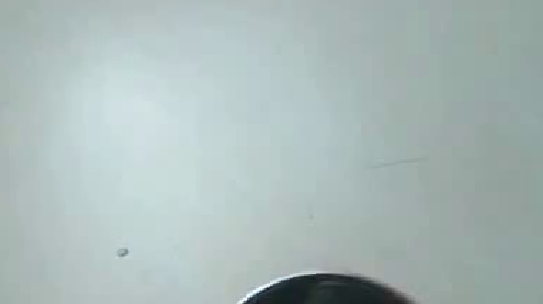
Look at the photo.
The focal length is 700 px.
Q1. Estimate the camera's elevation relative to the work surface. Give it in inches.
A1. 9.5 inches.

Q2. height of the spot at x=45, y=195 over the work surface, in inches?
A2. 0.0 inches.

